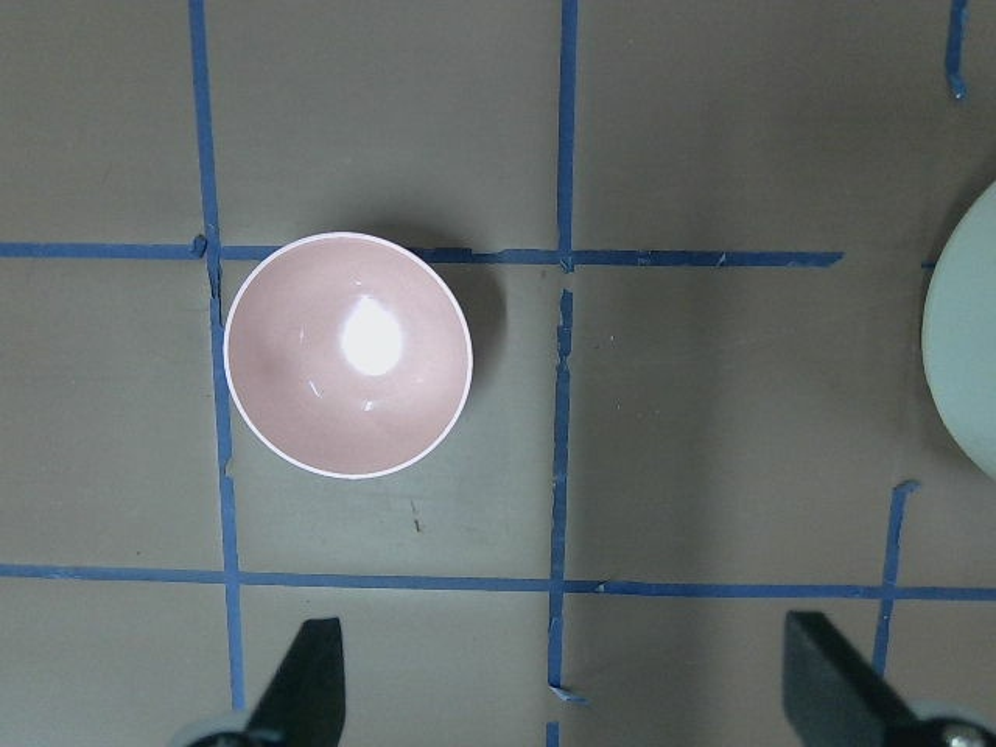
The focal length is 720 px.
How broad is the pink bowl? Use m. Tell me briefly.
Around 0.149 metres, I'd say.
So how far away from us is the pink bowl in this picture? Use m. Answer in a sentence.
It's roughly 0.496 metres from the lens.
